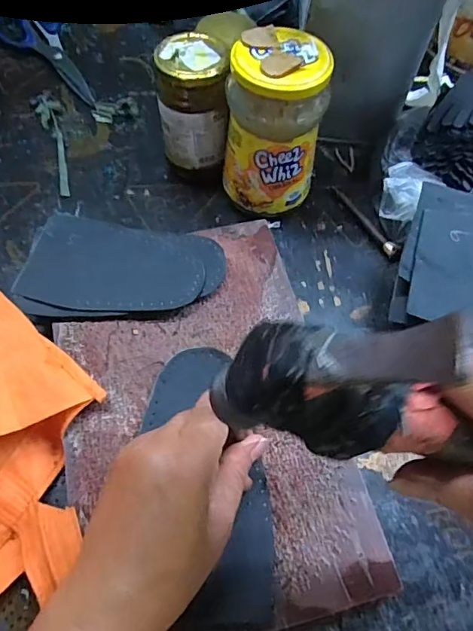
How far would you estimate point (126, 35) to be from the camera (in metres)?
0.574

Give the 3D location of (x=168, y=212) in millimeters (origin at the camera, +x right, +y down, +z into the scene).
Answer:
(-62, -93, 449)

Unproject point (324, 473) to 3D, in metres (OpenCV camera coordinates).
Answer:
(0.056, 0.101, 0.317)

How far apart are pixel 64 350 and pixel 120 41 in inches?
15.94

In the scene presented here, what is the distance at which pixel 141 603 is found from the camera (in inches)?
8.87

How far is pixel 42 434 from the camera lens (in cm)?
33.4

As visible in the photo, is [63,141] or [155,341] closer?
[155,341]

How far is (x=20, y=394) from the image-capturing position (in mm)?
317

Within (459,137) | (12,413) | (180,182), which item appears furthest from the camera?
(180,182)

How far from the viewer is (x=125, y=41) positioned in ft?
1.868

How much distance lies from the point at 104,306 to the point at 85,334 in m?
0.025

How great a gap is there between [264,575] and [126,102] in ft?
1.502

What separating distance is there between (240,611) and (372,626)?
0.082 metres

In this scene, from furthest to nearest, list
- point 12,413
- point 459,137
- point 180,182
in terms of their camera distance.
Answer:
point 180,182, point 459,137, point 12,413

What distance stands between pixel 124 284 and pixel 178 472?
17.9 cm

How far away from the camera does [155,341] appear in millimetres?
362

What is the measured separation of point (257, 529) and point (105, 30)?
0.567 metres

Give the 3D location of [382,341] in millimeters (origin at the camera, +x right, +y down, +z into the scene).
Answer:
(44, 8, 149)

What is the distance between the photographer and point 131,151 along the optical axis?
0.485m

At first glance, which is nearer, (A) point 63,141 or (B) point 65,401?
(B) point 65,401

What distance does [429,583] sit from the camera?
30.5 cm

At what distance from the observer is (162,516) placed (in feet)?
0.765
